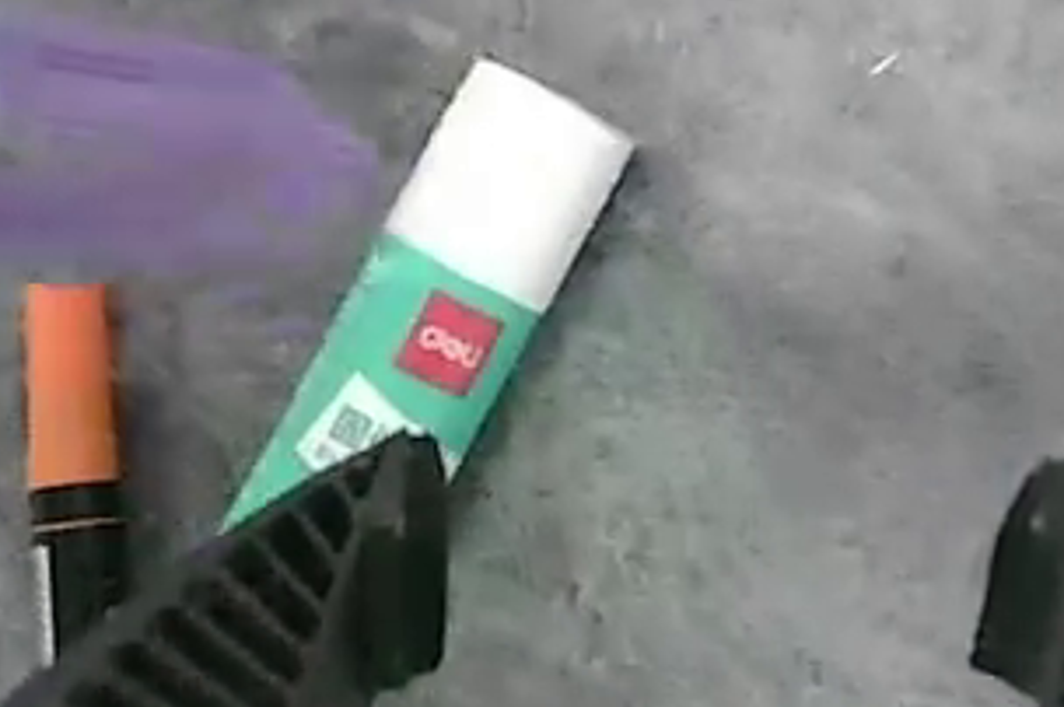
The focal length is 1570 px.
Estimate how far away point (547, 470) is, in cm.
18.1
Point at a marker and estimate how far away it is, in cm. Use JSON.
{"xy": [68, 316], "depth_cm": 19.5}
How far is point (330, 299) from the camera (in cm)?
19.2
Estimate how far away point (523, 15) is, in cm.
19.4
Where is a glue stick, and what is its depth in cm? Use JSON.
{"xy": [512, 183], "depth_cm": 17.1}
